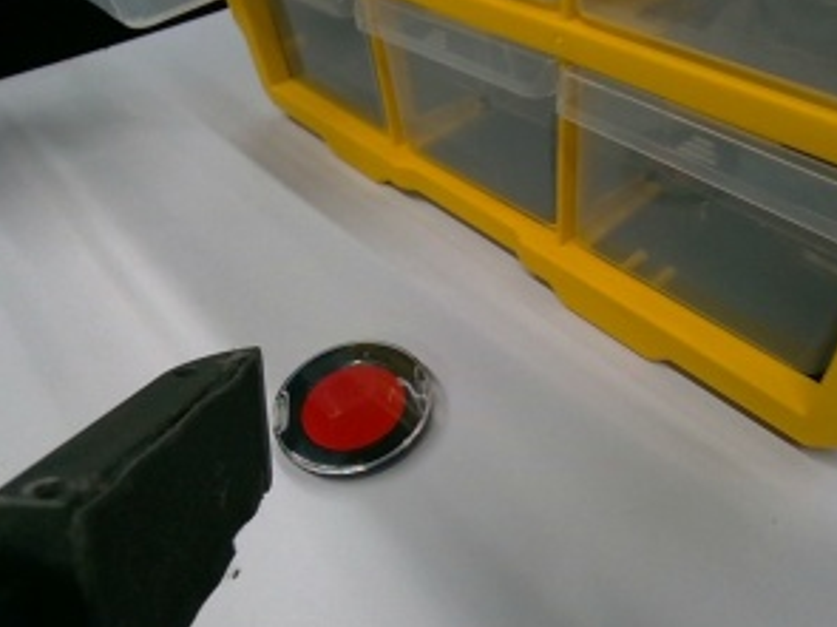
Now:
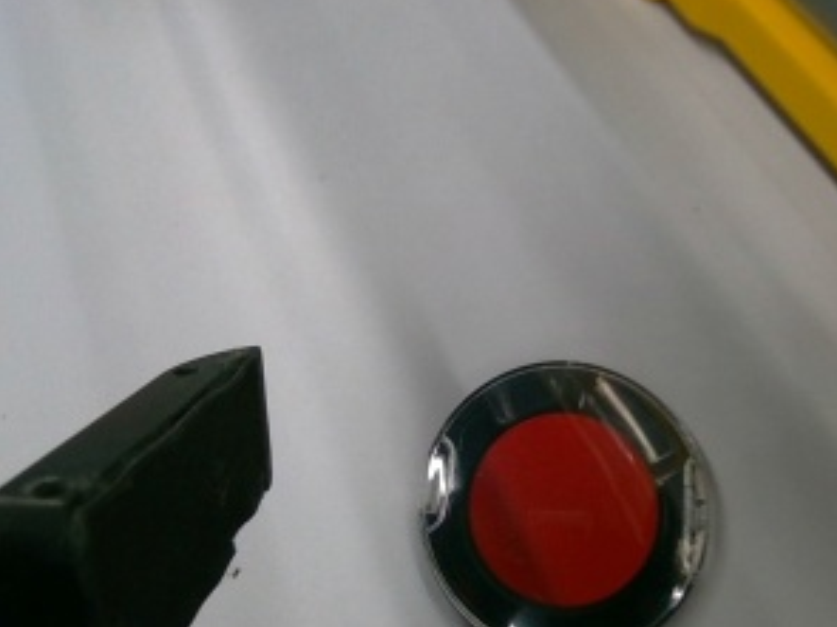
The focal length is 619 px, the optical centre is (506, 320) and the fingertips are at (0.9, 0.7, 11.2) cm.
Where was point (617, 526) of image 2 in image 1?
[382, 406]
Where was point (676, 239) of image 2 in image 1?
[408, 283]
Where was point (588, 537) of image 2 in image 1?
[368, 413]
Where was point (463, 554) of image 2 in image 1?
[300, 441]
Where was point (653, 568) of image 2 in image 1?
[405, 417]
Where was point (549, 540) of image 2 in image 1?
[347, 420]
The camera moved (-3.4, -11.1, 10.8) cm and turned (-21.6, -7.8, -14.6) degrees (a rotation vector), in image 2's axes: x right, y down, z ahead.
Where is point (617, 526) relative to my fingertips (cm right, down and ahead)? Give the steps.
In image 1: (382, 406)
Lens distortion: small
With the camera's turn undone = (382, 406) rotated by (21.6, 7.8, 14.6) degrees = (478, 148)
Parallax in y = 148 - 526 = -378 px
Pixels from centre = 148 - 320 = -172 px
Depth = (focal length × move down - pixels from centre × move ahead) / parallax = (619 × (-11.1) - (-172) × 10.8) / (-378) = (-6870.9 - (-1857.6)) / (-378) = -5013.3 / (-378) = 13.3 cm
Right of the camera = (x - centre x) × depth / focal length = (617 - 506) × 13.3 / 619 = 2.4 cm
Down from the camera = (y - centre y) × depth / focal length = (526 - 320) × 13.3 / 619 = 4.4 cm
From the fingertips = (right, down, depth) - fingertips = (2.4, 4.4, 13.3) - (0.9, 0.7, 11.2) = (1.5, 3.7, 2.1) cm
Is that point where the fingertips would close? no
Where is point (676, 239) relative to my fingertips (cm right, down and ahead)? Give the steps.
In image 1: (408, 283)
Lens distortion: small
With the camera's turn undone = (408, 283) rotated by (21.6, 7.8, 14.6) degrees = (533, 20)
Parallax in y = 20 - 239 = -219 px
Pixels from centre = 20 - 320 = -300 px
Depth = (focal length × move down - pixels from centre × move ahead) / parallax = (619 × (-11.1) - (-300) × 10.8) / (-219) = (-6870.9 - (-3240)) / (-219) = -3630.9 / (-219) = 16.6 cm
Right of the camera = (x - centre x) × depth / focal length = (676 - 506) × 16.6 / 619 = 4.6 cm
Down from the camera = (y - centre y) × depth / focal length = (239 - 320) × 16.6 / 619 = -2.2 cm
From the fingertips = (right, down, depth) - fingertips = (4.6, -2.2, 16.6) - (0.9, 0.7, 11.2) = (3.7, -2.9, 5.4) cm
Is that point where the fingertips would close? no
